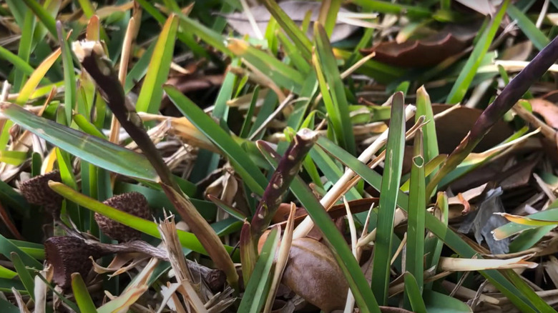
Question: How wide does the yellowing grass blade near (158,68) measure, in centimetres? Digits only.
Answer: 0.7

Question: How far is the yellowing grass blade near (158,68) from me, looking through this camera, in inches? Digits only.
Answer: 9.7

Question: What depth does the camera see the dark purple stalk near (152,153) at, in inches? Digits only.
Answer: 6.3

